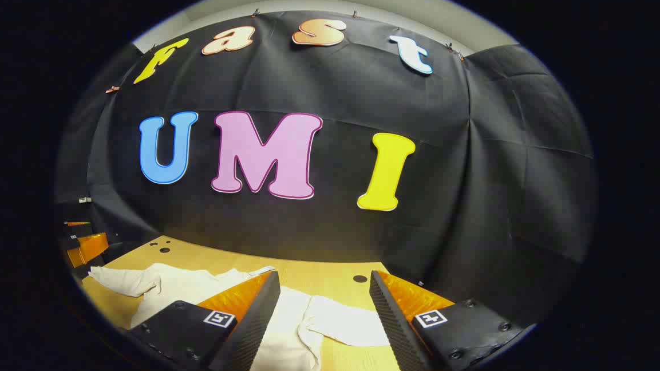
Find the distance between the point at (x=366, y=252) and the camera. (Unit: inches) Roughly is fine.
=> 28 inches
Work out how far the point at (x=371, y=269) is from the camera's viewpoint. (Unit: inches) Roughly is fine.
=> 26 inches
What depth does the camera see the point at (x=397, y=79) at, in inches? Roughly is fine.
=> 21 inches
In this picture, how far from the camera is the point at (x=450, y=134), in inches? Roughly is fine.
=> 24 inches
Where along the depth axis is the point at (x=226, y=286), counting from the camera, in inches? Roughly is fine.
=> 17 inches
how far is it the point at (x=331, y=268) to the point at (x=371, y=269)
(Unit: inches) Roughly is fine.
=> 7 inches
